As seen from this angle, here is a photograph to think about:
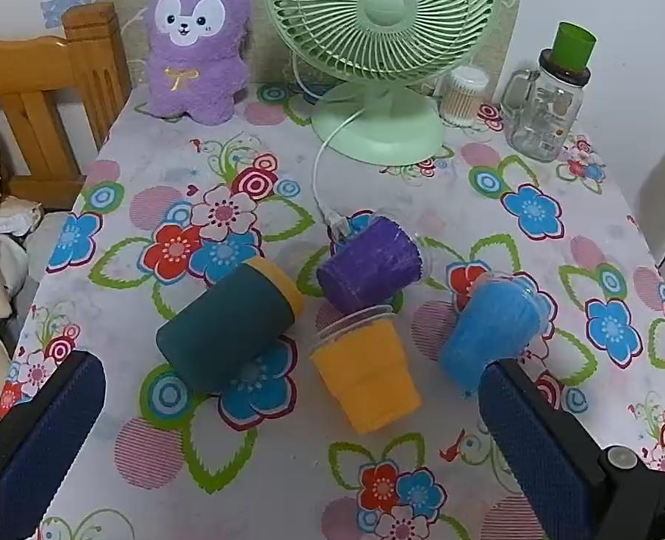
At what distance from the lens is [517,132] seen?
561 millimetres

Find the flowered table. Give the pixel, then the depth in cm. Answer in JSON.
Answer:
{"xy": [256, 536], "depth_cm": 28.4}

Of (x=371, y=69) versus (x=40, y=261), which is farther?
(x=40, y=261)

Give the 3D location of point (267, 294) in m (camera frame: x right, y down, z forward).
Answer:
(-0.050, 0.019, 0.344)

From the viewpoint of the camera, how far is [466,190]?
51.7cm

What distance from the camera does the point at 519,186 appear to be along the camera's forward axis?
533 mm

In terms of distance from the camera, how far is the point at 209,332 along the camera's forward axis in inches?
12.69

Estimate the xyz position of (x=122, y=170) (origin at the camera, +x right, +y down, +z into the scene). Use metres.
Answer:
(-0.247, -0.114, 0.483)

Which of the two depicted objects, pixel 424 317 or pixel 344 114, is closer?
pixel 424 317

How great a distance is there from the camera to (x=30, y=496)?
6.6 centimetres

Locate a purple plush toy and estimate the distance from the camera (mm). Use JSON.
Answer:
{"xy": [197, 44], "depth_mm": 467}

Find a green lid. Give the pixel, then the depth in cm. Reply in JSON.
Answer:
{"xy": [574, 47], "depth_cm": 44.2}

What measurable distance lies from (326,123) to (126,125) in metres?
0.267

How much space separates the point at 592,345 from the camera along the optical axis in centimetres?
40.3

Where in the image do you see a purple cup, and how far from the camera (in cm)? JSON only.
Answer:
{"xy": [369, 264], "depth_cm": 36.7}

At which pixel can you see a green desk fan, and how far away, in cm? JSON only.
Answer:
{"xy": [384, 15], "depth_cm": 33.7}

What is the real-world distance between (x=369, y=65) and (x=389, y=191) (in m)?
0.153

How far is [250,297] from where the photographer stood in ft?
1.119

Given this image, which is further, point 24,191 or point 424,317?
point 24,191

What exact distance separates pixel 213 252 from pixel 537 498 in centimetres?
38.8

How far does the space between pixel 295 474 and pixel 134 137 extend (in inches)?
17.49

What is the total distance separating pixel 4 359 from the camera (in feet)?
1.386

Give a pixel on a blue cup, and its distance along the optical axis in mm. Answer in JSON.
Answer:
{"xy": [491, 327], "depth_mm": 340}
